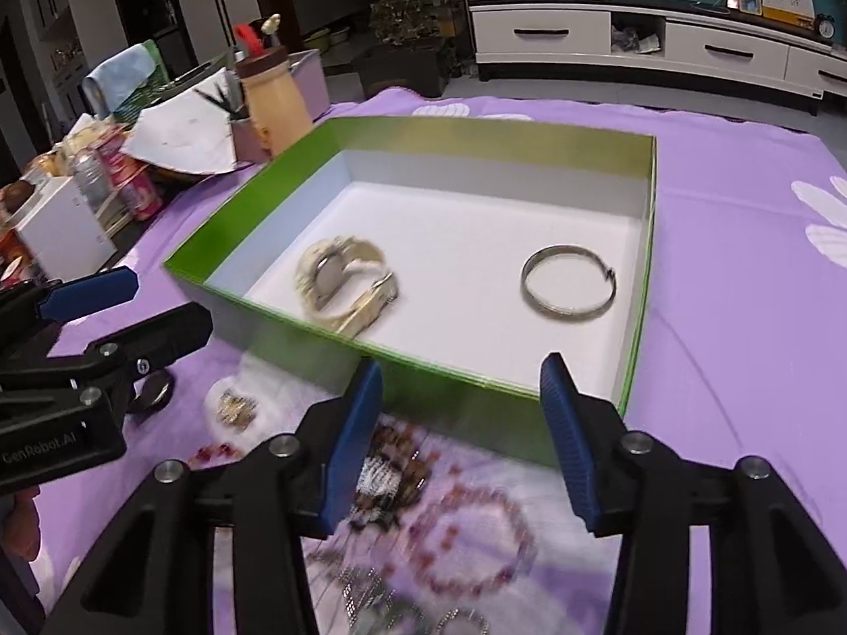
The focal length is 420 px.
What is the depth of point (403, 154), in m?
0.345
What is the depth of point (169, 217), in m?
0.412
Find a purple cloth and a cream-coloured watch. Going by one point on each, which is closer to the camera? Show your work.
Purple cloth: pixel (767, 352), depth ~ 19.7 cm
Cream-coloured watch: pixel (324, 264), depth ~ 25.8 cm
Comparison: 19.7 < 25.8
Answer: purple cloth
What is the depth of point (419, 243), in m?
0.309
